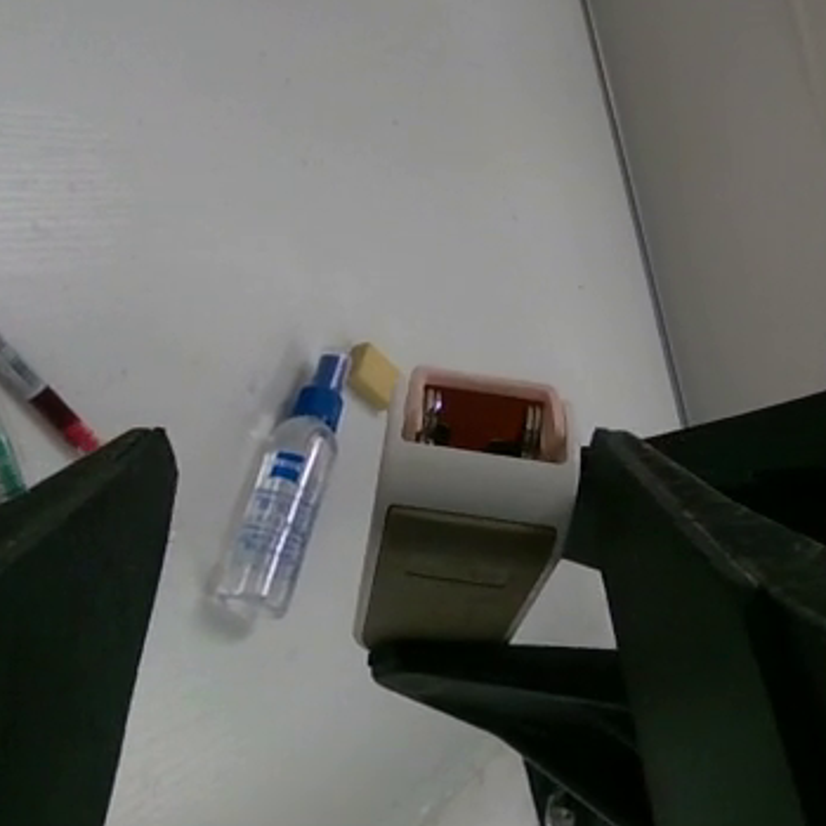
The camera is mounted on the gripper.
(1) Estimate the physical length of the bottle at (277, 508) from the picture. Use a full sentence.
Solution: The real-world length of the bottle at (277, 508) comes to approximately 0.131 m.
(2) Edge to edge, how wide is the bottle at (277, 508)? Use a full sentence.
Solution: The physical width of the bottle at (277, 508) comes out to 0.032 m.
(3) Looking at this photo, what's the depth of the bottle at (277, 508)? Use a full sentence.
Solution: In this image, the depth of the bottle at (277, 508) is roughly 0.409 m.
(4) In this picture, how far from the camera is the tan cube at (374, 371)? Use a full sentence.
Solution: The z-distance from the camera to the tan cube at (374, 371) is 0.486 m.
